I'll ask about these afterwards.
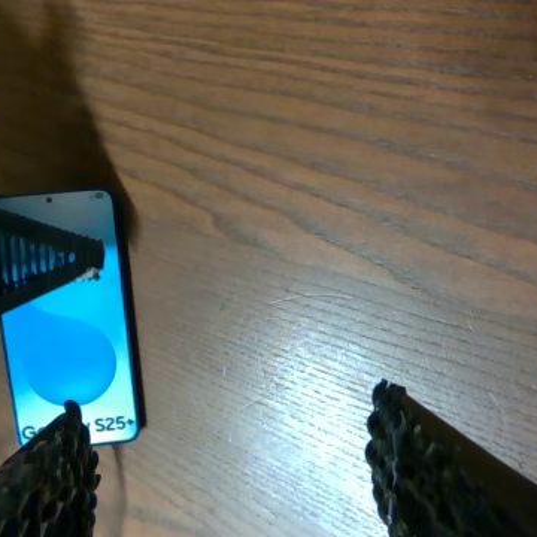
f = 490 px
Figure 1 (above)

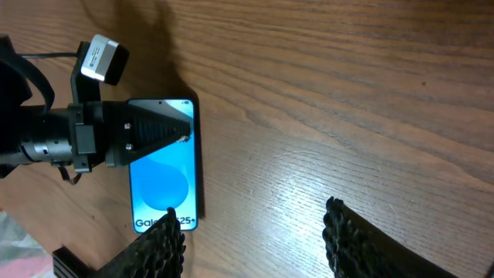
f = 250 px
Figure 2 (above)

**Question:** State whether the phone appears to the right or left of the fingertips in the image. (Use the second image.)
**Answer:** left

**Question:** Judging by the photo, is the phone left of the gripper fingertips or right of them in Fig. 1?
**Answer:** left

